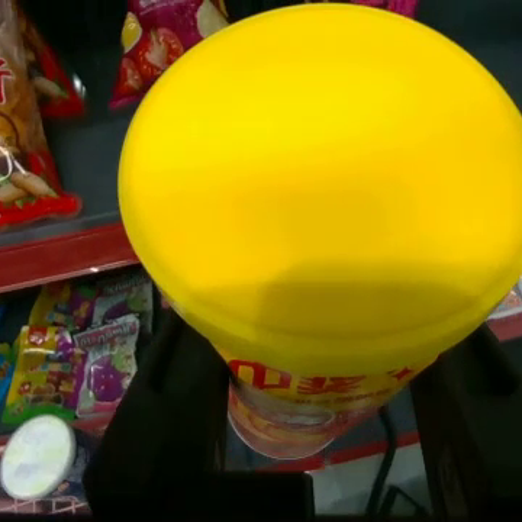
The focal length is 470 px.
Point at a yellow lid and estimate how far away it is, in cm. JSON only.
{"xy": [331, 186], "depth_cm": 6.4}
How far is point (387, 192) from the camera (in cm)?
6.4
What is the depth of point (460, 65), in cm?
7.3
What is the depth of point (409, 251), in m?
0.061
